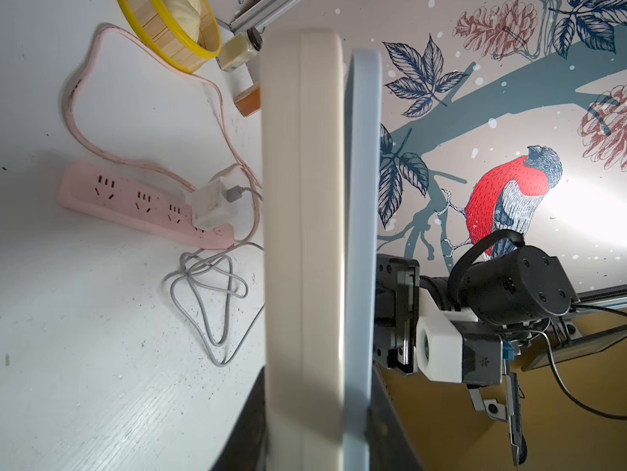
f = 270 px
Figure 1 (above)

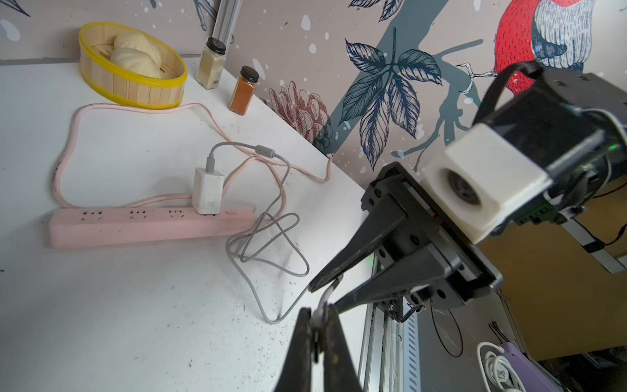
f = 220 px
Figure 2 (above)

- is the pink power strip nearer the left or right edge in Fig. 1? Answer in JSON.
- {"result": "left"}
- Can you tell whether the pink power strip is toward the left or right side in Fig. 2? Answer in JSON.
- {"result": "left"}
